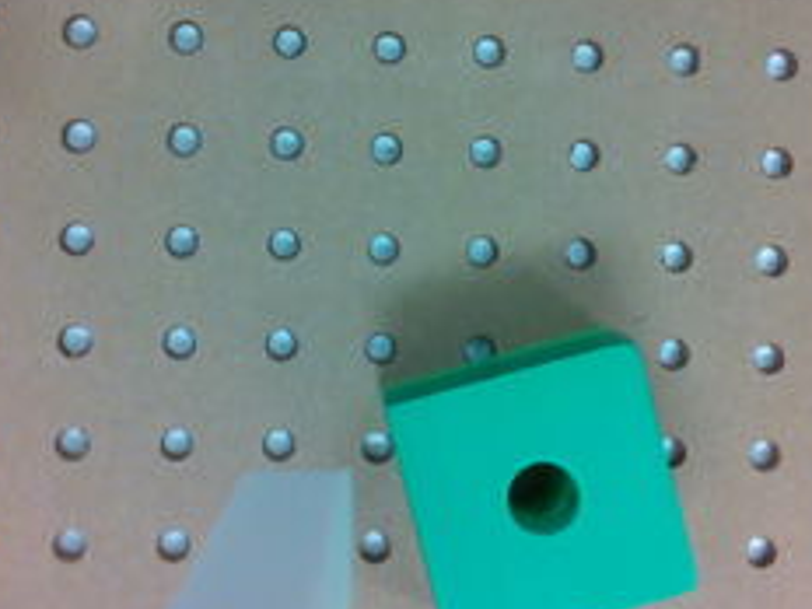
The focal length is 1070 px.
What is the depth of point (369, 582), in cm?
27.5
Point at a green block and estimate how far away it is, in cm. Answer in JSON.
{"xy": [540, 488], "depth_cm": 26.8}
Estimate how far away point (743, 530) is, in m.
0.283
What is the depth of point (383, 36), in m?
0.272
